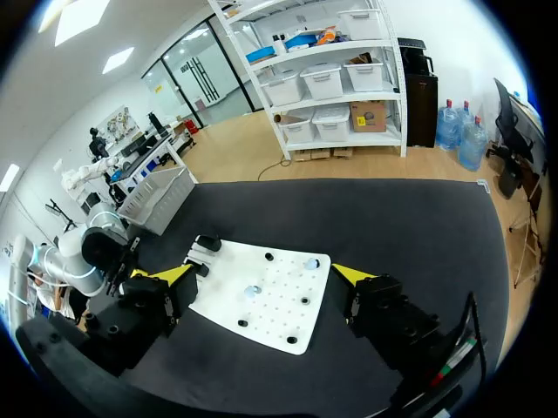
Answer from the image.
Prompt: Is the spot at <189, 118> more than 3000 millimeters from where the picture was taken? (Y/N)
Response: Y

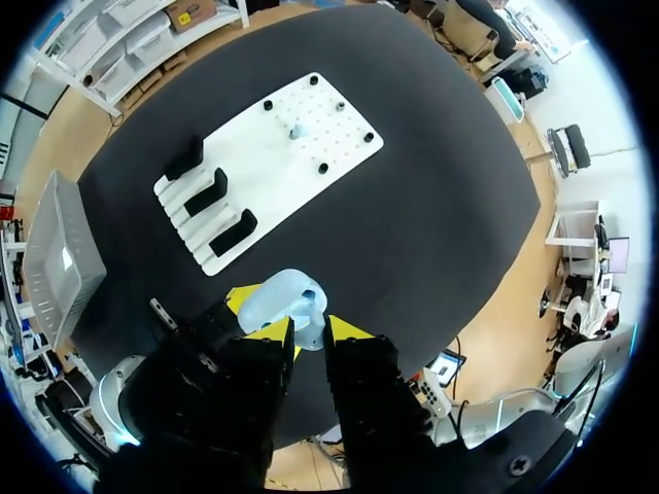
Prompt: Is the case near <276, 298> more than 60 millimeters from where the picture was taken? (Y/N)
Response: Y

